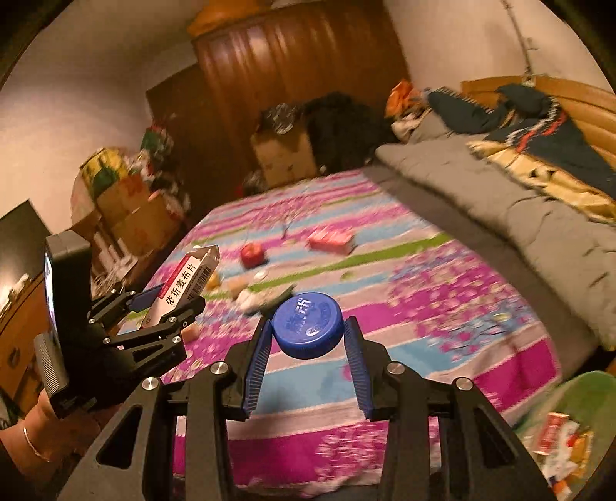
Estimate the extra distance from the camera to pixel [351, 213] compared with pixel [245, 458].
Pixel [351, 213] is 61.5 cm farther back.
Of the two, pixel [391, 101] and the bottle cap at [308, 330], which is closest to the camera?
The bottle cap at [308, 330] is nearer.
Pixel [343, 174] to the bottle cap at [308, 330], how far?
Looks like 141.1 cm.
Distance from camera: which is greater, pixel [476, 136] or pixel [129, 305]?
Pixel [476, 136] is the more distant one.
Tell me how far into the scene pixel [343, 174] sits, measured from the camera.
138.1 cm.
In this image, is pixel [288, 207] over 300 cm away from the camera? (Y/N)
N
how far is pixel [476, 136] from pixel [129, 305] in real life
136.5 cm or so.
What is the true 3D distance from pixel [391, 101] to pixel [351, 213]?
Straight line: 147.6 cm.
